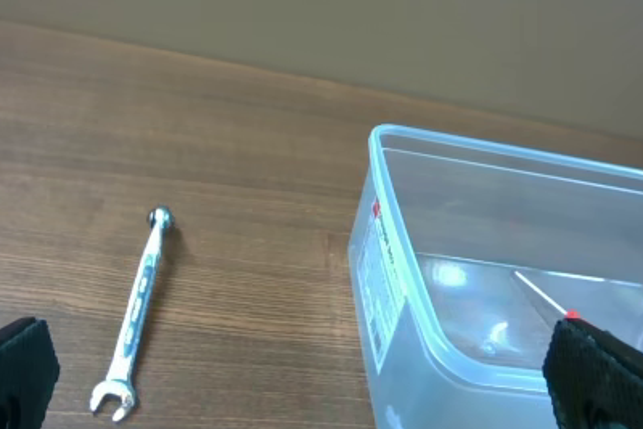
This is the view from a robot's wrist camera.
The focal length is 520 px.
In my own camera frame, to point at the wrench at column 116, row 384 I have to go down.
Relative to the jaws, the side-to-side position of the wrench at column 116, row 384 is 8.9 centimetres left.
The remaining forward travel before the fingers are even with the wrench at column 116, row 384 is 10.3 centimetres.
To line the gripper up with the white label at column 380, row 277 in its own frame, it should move 3.9 centimetres right and 10.2 centimetres down.
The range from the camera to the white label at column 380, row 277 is 27.0 centimetres.
